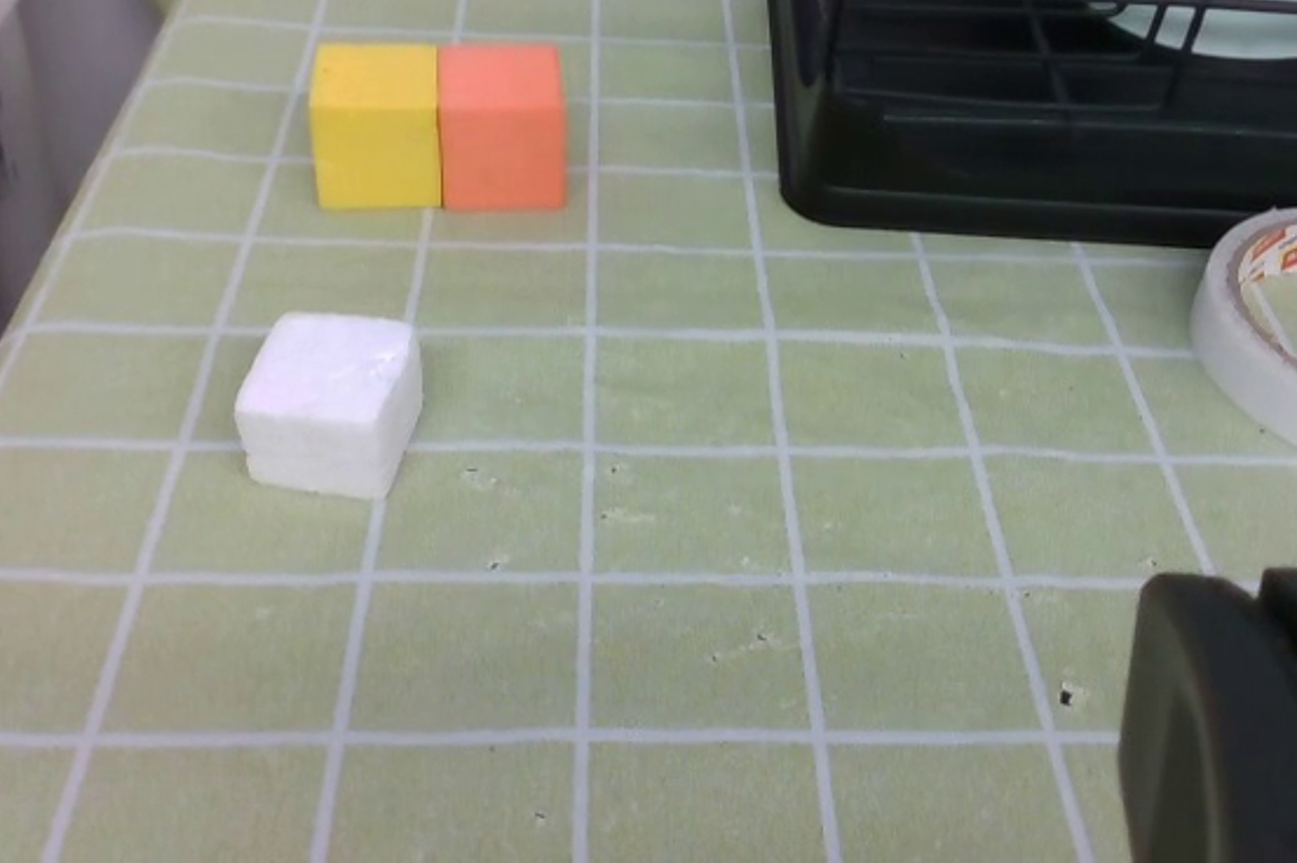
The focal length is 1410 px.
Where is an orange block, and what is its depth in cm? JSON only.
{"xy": [503, 125], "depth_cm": 42.0}
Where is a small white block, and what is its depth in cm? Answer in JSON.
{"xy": [329, 402], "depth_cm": 33.1}
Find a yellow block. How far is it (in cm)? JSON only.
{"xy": [376, 125], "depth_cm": 41.7}
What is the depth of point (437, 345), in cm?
39.0
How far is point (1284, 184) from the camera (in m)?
0.440
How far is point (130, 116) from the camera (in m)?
0.472
